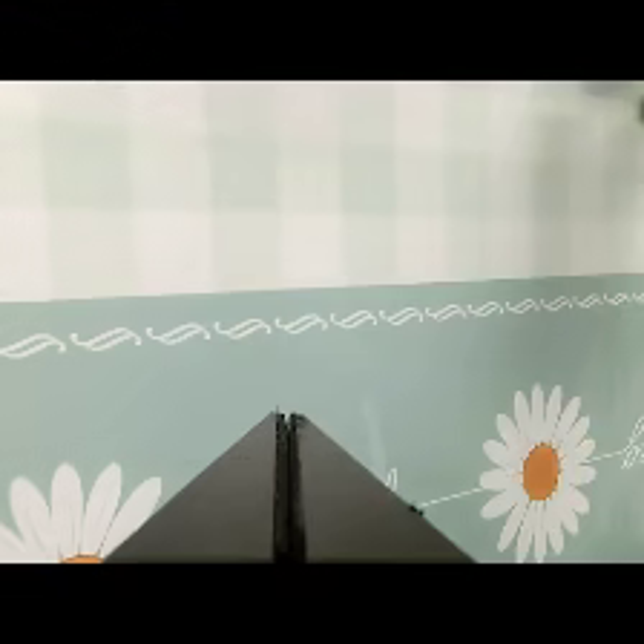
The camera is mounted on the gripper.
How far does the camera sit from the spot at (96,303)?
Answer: 30.9 cm
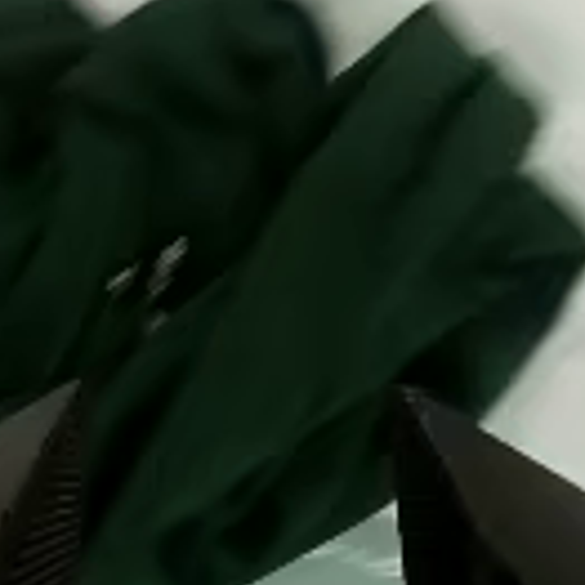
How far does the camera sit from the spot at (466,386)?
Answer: 43.7 cm
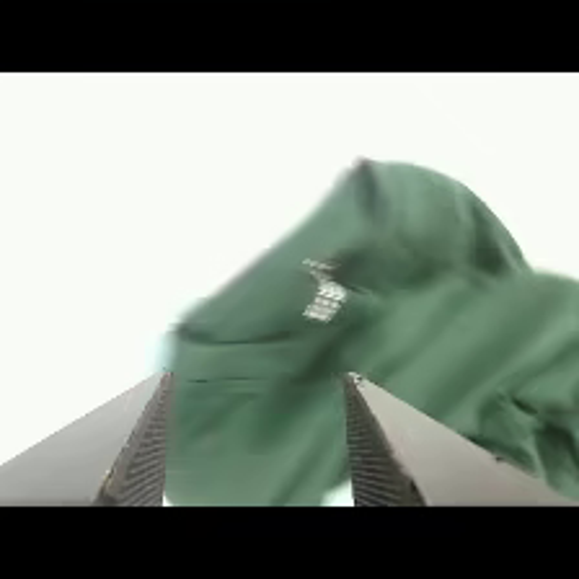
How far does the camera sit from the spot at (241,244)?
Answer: 34.5 cm
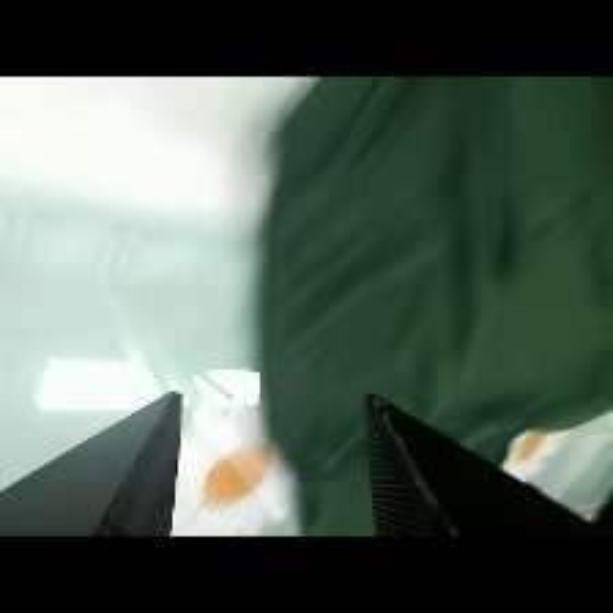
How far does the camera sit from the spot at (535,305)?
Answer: 41.8 cm
